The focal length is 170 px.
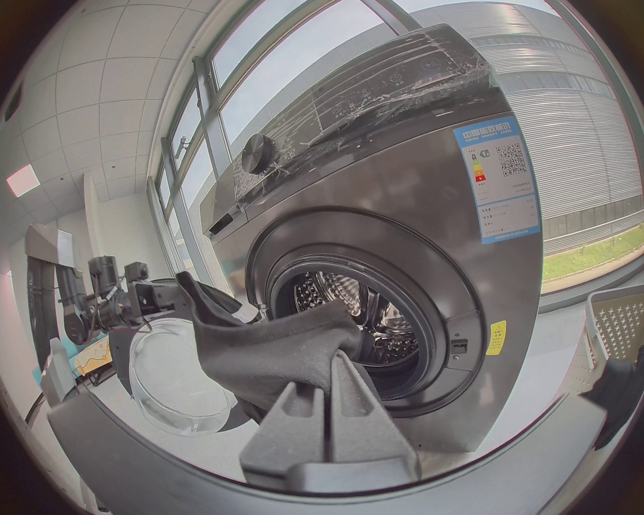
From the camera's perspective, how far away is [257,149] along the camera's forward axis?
21.3 centimetres

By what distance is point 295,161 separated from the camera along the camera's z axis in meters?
0.194

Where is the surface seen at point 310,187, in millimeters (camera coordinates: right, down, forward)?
(-13, -85, 204)

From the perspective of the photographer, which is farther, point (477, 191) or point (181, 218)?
point (181, 218)

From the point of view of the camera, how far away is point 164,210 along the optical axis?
2.761m

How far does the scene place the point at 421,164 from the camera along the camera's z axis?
0.136m

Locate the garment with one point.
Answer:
[269, 349]

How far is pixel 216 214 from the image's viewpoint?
334 millimetres

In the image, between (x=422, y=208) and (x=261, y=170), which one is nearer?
(x=422, y=208)

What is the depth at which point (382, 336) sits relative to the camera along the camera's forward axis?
560 mm

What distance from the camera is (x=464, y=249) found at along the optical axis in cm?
14.2

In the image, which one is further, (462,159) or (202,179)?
(202,179)

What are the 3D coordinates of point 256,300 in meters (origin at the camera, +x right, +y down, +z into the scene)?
(-0.154, 0.101, 0.390)

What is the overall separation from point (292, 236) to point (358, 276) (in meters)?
0.112

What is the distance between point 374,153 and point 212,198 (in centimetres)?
35.1

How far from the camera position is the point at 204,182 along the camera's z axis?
163.6 cm

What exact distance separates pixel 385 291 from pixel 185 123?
2.740 meters

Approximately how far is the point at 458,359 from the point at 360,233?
0.221m
